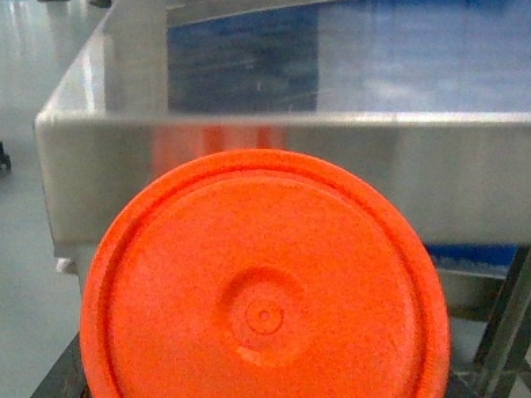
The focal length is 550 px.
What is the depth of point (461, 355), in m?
1.178
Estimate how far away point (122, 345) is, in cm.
6.8
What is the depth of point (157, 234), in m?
0.070
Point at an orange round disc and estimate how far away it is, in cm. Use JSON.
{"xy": [266, 341], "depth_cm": 6.7}
